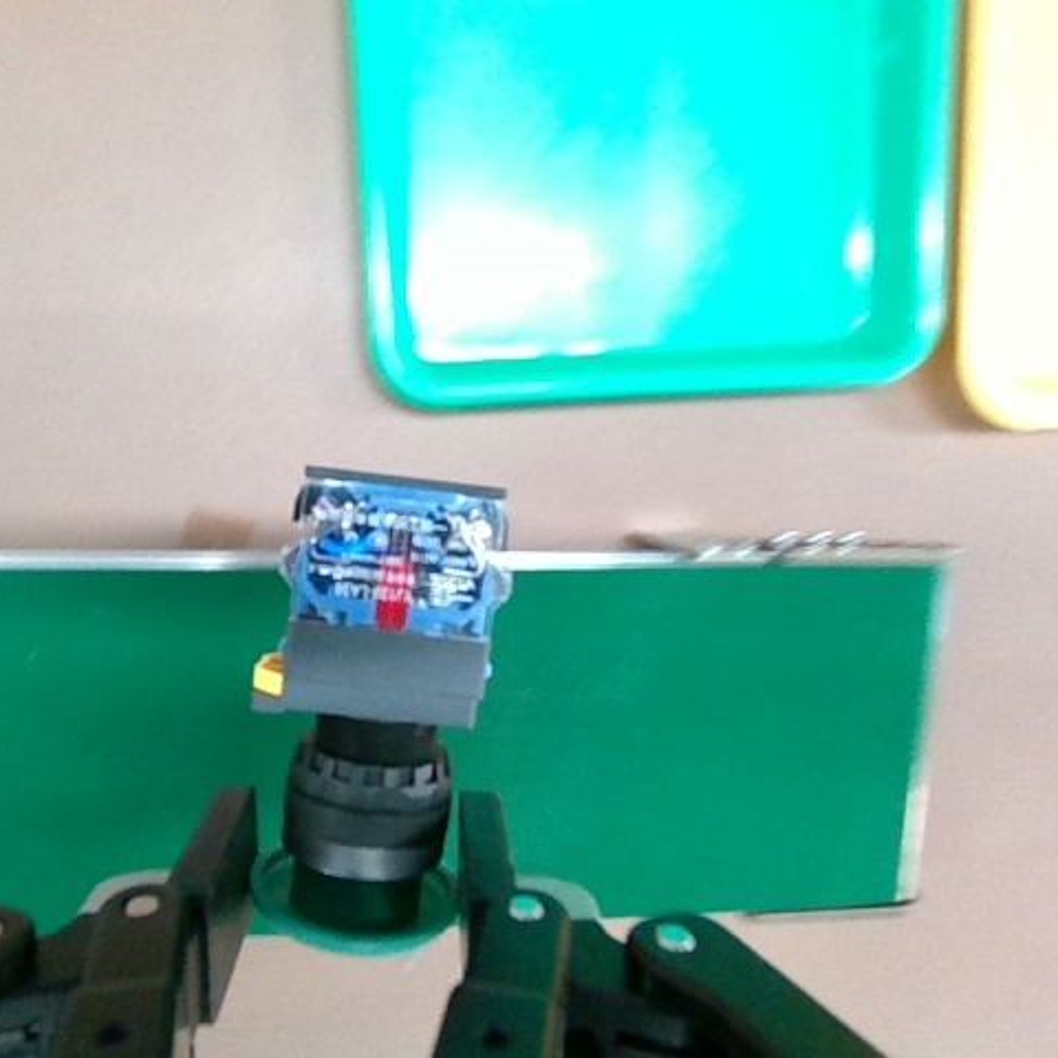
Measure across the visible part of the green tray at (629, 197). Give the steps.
Real span ≈ 25.5 cm
Edges: (362, 203), (946, 203)
Span in the image = 946 − 362 = 584 px
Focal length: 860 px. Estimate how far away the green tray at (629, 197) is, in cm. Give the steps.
Depth = focal length × real span ÷ span in the image = 860 × 25.5 ÷ 584 = 37.6 cm
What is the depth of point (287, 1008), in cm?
41.7
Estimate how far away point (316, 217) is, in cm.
36.2
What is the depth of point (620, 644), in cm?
33.0
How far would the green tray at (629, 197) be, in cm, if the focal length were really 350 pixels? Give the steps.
Depth = focal length × real span ÷ span in the image = 350 × 25.5 ÷ 584 = 15.3 cm
